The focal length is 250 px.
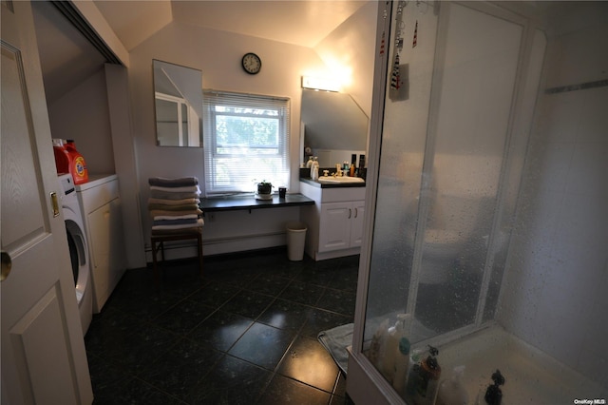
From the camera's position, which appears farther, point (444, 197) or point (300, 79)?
point (300, 79)

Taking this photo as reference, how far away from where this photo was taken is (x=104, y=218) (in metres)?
1.94

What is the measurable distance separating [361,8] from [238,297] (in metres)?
2.60

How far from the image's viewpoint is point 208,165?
2699 mm

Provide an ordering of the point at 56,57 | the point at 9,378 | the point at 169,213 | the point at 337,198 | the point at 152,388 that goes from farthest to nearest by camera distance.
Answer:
the point at 337,198
the point at 169,213
the point at 56,57
the point at 152,388
the point at 9,378

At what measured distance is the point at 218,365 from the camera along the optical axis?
1.42 m

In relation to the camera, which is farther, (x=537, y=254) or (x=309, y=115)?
(x=309, y=115)

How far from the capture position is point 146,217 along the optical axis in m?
2.50

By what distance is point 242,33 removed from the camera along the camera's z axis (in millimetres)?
2549

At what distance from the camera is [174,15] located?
2.24 metres

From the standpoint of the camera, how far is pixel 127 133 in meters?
2.23

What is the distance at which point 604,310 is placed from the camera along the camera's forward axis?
0.70 meters

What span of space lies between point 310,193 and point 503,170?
2204mm

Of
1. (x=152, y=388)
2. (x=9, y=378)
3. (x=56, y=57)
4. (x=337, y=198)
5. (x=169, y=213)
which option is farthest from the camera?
(x=337, y=198)

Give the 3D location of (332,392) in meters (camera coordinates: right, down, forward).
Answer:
(0.15, 0.99, 1.30)

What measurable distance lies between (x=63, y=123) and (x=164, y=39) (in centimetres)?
116

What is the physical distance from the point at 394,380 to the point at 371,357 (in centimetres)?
13

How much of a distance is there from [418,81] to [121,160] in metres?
2.49

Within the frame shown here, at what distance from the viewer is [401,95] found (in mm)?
960

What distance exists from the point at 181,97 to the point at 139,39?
53cm

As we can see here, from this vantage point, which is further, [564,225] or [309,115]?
[309,115]

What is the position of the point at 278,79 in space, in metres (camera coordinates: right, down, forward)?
(-0.28, -1.38, 2.79)

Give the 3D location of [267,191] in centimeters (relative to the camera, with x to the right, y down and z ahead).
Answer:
(-41, -12, 278)
